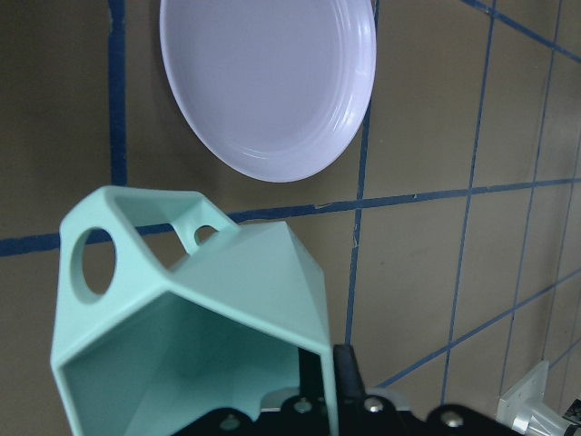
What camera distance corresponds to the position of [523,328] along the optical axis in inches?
34.12

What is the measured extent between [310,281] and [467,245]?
0.431 m

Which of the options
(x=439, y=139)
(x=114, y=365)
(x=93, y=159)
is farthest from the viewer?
(x=439, y=139)

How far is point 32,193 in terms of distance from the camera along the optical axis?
237mm

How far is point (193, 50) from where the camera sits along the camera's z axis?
0.902 feet

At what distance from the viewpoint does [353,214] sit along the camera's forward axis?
0.432 meters

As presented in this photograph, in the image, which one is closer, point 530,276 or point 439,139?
point 439,139

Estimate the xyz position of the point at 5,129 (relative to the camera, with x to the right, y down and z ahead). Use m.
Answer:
(-0.153, -0.048, 0.223)

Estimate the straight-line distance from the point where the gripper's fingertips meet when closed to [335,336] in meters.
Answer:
0.298

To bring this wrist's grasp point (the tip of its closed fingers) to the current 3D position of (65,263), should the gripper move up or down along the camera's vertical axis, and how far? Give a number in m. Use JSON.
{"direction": "up", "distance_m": 0.042}

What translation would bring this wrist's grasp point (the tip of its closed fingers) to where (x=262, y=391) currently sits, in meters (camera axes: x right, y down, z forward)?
(-0.025, 0.014, 0.016)

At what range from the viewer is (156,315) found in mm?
172

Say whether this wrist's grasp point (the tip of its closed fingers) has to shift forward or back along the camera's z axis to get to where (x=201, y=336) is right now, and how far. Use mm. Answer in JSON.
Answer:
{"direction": "forward", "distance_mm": 36}

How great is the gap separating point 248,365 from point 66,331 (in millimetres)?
87

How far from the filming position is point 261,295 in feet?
0.434

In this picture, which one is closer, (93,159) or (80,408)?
(80,408)

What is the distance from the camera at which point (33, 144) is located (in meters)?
0.233

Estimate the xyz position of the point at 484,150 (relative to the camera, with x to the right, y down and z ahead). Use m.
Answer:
(0.273, -0.099, 0.601)

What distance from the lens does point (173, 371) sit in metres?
0.173

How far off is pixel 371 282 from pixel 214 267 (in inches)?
14.35

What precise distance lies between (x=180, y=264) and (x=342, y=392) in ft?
0.217

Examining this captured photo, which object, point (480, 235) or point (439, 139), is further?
point (480, 235)

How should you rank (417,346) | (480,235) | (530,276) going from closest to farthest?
(417,346), (480,235), (530,276)

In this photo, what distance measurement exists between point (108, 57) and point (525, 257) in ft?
2.597

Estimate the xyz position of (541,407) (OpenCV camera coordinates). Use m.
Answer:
(0.547, 0.413, 0.923)

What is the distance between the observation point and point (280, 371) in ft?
0.595

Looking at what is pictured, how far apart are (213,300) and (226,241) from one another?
0.223ft
